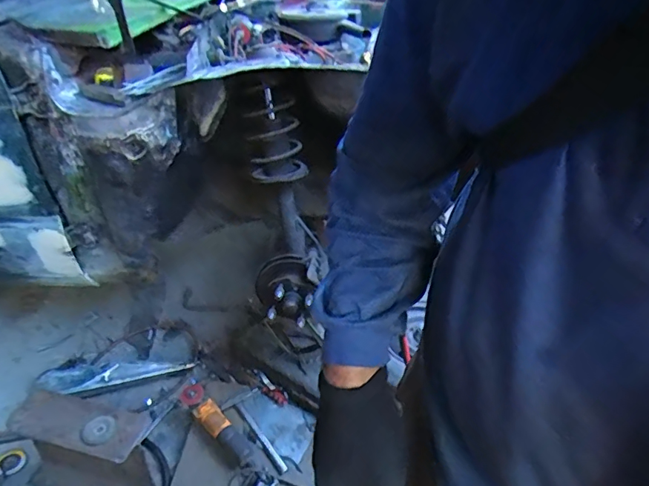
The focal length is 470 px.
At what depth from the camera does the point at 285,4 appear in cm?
210.2

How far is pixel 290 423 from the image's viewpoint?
1.461m

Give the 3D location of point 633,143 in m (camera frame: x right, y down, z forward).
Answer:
(0.134, -0.043, 0.203)

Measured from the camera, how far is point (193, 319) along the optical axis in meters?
1.825

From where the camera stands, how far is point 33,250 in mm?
1153

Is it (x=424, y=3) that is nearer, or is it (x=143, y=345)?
(x=424, y=3)

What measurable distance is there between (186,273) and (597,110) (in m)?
1.997

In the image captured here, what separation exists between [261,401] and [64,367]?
670 mm

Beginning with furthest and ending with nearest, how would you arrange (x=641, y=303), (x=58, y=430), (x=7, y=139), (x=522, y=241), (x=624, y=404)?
(x=58, y=430), (x=7, y=139), (x=522, y=241), (x=624, y=404), (x=641, y=303)

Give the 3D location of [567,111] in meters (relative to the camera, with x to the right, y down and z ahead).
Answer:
(0.118, -0.064, 0.227)

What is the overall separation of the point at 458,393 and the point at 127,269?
1.108 meters

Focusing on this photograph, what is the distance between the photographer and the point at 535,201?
266 millimetres

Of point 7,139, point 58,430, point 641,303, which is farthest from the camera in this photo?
point 58,430

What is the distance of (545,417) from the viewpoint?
0.290 m

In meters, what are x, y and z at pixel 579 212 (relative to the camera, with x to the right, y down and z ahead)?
(0.128, -0.015, 0.235)

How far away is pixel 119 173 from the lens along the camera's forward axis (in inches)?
42.15

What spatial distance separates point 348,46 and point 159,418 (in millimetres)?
1441

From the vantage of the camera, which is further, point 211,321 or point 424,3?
point 211,321

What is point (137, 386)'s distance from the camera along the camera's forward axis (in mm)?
1533

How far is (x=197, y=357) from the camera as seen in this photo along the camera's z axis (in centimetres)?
159.8

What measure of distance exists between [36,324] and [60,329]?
3.42 inches

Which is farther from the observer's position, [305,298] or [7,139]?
[305,298]

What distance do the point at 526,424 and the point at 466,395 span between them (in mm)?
49
